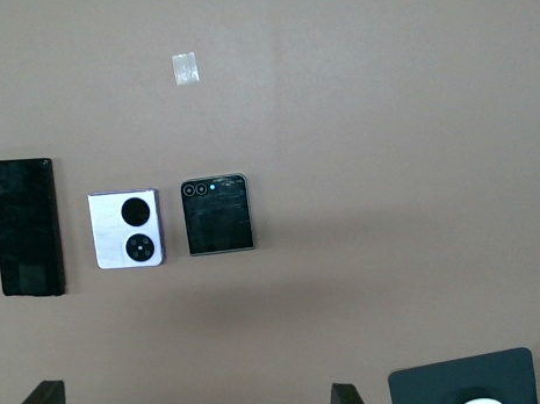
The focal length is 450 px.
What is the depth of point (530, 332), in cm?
49.7
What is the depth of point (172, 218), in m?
0.499
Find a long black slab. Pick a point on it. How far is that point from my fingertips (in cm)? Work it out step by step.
Where the fingertips would meet: pixel (199, 393), depth ≈ 16.4 cm
Long black slab: pixel (28, 228), depth ≈ 50.0 cm
Forward = object depth - fingertip depth = 50.0 - 16.4 = 33.6 cm
Right of the fingertips ≈ -21.2 cm
Down from the fingertips ≈ -5.7 cm
Total distance = √(forward² + right² + down²) = √(33.6² + (-21.2)² + (-5.7)²) = 40.1 cm
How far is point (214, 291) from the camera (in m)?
0.510
